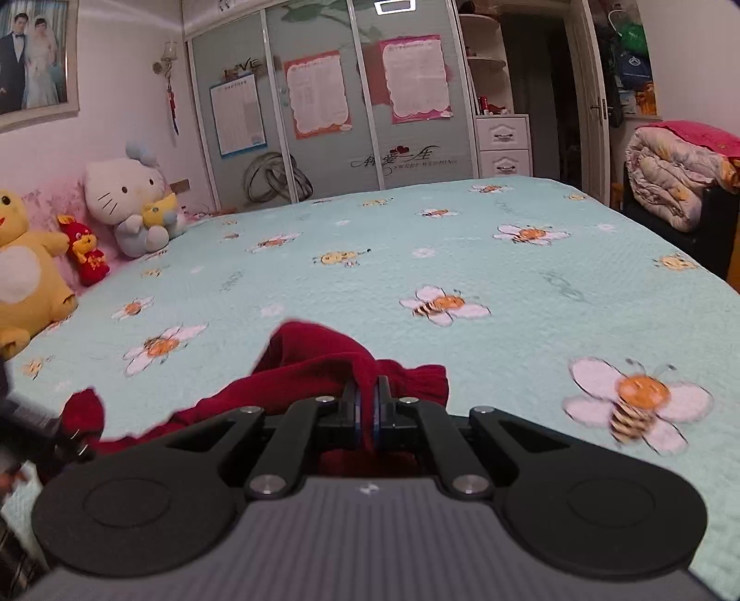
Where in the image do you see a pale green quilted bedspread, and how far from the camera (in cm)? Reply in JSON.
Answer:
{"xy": [463, 259], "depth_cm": 71.3}

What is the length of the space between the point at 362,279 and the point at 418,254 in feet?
0.54

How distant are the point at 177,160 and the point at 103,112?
82.6 cm

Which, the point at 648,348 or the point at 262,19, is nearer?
the point at 648,348

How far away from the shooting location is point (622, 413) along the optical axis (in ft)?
0.92

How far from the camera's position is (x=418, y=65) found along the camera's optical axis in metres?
1.99

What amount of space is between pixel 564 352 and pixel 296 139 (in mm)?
2512

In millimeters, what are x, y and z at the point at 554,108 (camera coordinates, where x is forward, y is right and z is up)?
(3649, 2491, 2618)

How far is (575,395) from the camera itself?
1.063 ft

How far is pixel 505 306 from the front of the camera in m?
0.52

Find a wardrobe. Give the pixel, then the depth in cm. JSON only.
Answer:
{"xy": [324, 107], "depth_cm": 224.1}

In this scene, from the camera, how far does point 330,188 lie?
2.54 m

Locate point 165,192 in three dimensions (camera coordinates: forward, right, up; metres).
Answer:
(1.575, -1.113, 0.600)

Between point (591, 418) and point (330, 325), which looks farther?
point (330, 325)

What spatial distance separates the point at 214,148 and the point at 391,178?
1487 mm

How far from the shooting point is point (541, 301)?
51.2cm

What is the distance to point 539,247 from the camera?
711 mm

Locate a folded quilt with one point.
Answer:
[675, 185]

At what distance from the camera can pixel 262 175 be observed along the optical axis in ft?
8.31

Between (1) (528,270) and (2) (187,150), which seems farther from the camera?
(2) (187,150)
